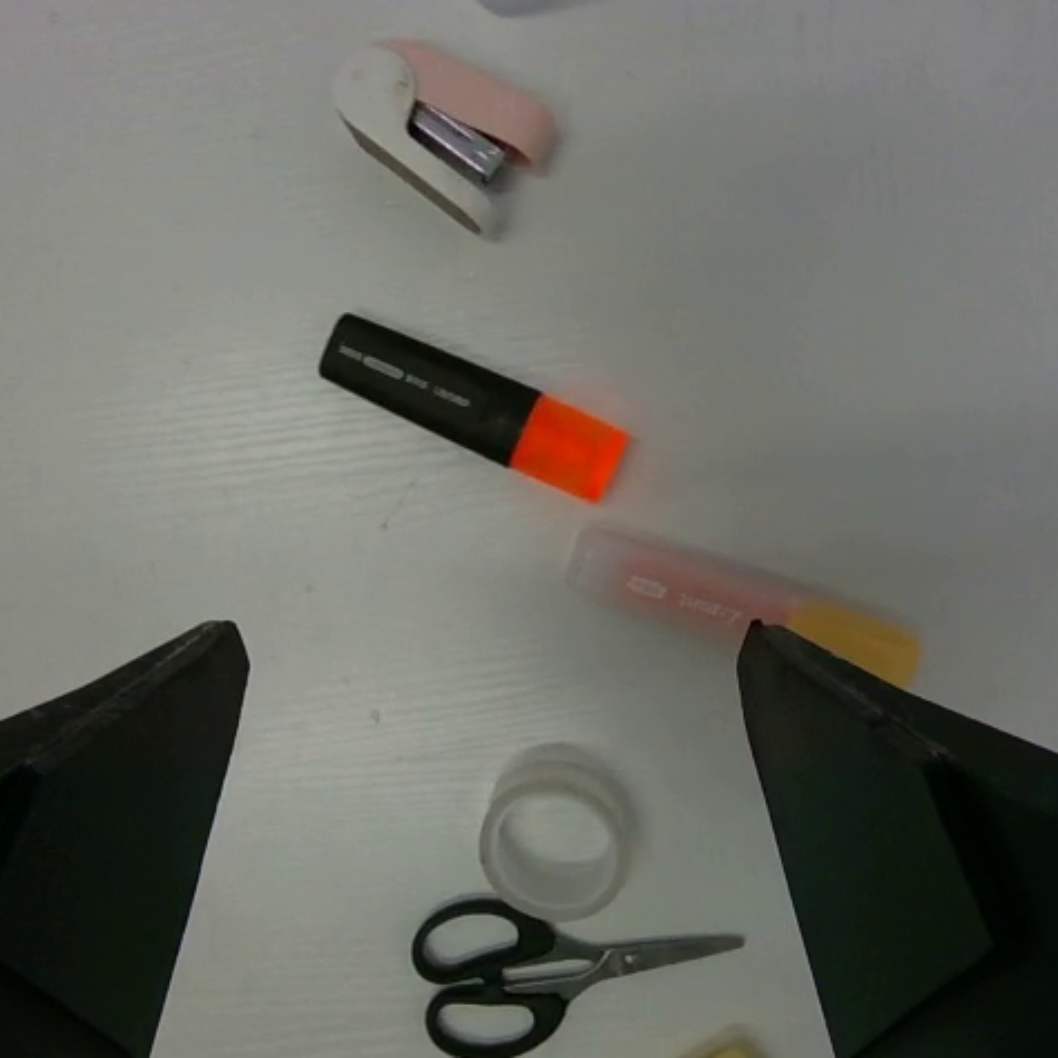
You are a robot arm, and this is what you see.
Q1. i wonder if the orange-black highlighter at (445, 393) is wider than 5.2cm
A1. No.

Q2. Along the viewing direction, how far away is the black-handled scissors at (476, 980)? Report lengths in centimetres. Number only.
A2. 31.6

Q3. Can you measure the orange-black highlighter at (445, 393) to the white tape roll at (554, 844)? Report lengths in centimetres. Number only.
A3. 16.2

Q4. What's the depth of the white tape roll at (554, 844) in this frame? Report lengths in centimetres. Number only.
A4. 31.1

